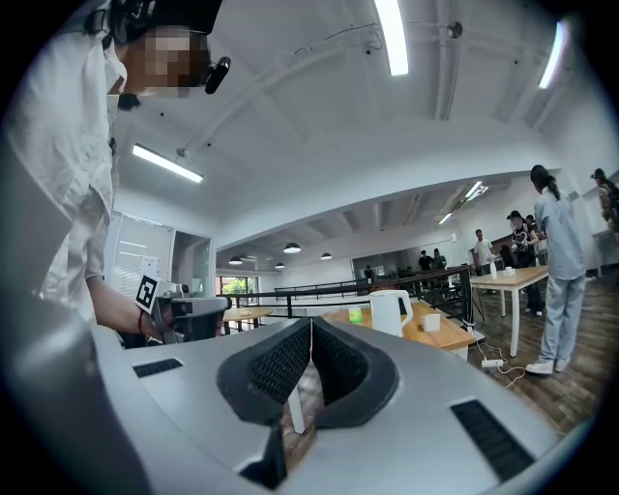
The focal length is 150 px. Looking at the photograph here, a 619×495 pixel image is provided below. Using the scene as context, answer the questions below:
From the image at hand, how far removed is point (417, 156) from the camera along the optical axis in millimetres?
1752

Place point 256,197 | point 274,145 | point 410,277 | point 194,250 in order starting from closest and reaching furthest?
point 410,277
point 274,145
point 256,197
point 194,250

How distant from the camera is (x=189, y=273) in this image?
3.32 m

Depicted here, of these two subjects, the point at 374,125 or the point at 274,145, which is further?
the point at 274,145

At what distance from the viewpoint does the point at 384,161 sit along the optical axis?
1.98 m

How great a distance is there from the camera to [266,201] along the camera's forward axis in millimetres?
2903

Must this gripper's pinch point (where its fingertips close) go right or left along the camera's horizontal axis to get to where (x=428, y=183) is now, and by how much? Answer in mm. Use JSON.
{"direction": "right", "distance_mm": 1668}

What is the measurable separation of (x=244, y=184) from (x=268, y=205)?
4.155 ft

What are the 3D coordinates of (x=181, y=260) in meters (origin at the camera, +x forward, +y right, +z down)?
(3.211, -3.484, 0.362)

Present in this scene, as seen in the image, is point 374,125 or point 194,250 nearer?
point 374,125

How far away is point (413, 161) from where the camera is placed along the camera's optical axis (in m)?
1.77

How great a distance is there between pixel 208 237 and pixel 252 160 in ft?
6.92

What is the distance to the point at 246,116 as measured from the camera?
1.88 meters

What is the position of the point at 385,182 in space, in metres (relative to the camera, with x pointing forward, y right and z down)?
(1.912, 1.109, -0.957)

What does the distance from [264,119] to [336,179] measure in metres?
1.68

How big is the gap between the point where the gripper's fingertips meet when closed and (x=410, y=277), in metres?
2.02

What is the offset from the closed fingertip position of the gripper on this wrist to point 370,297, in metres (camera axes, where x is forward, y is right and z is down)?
(0.591, 0.319, 0.204)

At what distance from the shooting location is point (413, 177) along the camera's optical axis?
173.7 cm

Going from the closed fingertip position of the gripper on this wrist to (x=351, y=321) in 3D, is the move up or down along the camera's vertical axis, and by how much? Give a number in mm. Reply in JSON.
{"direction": "down", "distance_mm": 526}

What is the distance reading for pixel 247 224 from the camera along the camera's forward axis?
303.8 centimetres

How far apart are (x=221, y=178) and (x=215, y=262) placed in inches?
80.80

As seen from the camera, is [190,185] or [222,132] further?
[190,185]

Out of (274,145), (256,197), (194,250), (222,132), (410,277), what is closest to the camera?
(410,277)

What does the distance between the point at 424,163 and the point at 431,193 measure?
342.5cm

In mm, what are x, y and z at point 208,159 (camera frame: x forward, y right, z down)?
(2444, -2138, -1860)

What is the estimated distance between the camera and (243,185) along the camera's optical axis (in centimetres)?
343.8

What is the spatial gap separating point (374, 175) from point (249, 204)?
265.8 cm
